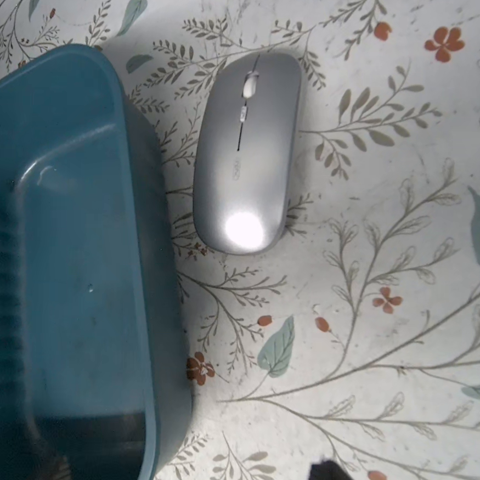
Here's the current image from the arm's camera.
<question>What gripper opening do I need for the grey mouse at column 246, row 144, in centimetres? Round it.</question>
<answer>Somewhere near 5 cm.</answer>
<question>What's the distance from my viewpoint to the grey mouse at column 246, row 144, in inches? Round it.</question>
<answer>It's roughly 8 in from the lens.</answer>
